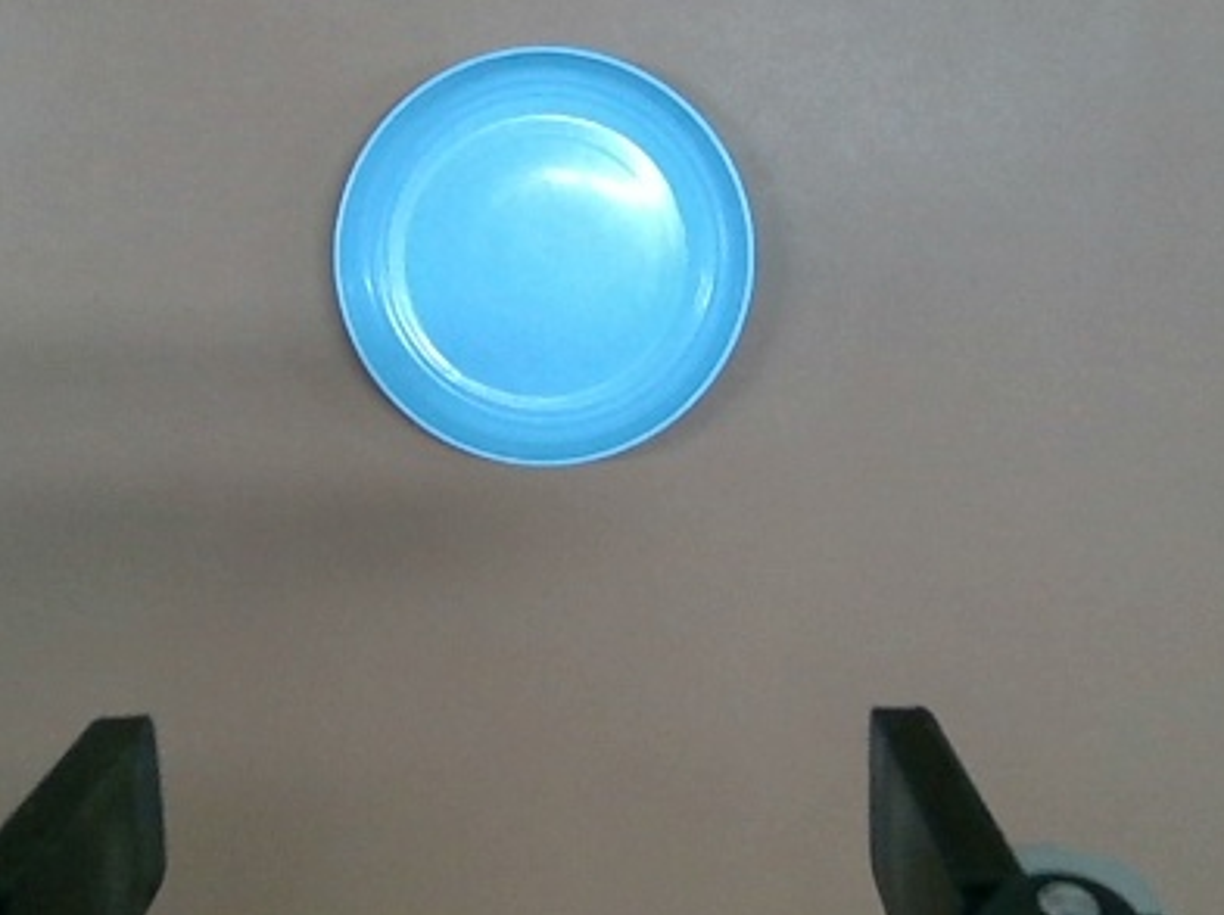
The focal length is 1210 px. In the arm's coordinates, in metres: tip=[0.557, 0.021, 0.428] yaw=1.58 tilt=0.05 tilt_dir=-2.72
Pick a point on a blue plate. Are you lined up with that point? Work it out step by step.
Blue plate: at (546, 259)
Going straight down, the gripper lands at: (586, 350)
Error right in the picture: about -0.019 m
Error up in the picture: about 0.044 m
Picture right, in the arm's axes = (cos(yaw), sin(yaw)) = (cos(1.58), sin(1.58)) = (-0.009, 1.000)
Picture up, in the arm's axes = (-sin(yaw), cos(yaw)) = (-1.000, -0.009)
Move = error right * picture right + error up * picture up = -0.019 * (-0.009, 1.000) + 0.044 * (-1.000, -0.009) = (-0.044, -0.019) m
New position = tip + move = (0.557, 0.021) + (-0.044, -0.019) = (0.513, 0.002) m
Length of the move = sqrt((-0.044)^2 + (-0.019)^2) = 0.048 m
Lined up (within 0.02 m)? 0.048 >= 0.02, so no
